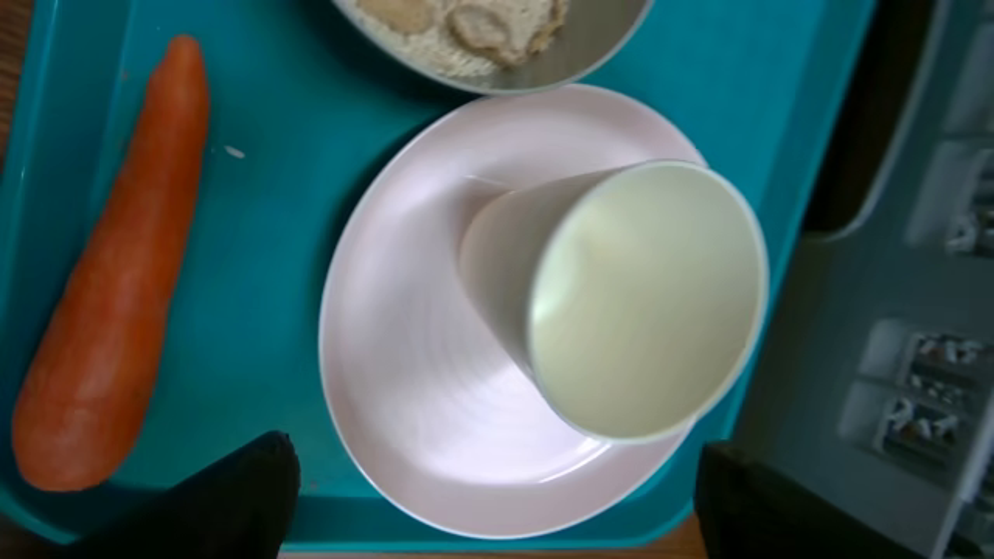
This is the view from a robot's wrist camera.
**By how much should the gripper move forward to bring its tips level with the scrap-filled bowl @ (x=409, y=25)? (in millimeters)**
Estimated 118 millimeters.

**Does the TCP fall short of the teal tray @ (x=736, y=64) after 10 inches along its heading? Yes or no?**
no

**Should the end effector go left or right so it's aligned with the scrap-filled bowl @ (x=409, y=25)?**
Left, judging by the image.

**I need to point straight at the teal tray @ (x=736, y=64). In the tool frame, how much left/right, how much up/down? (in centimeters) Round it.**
It's 11 centimeters to the right and 6 centimeters up in the gripper's frame.

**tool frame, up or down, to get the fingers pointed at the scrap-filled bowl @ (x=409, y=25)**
It's up in the gripper's frame.

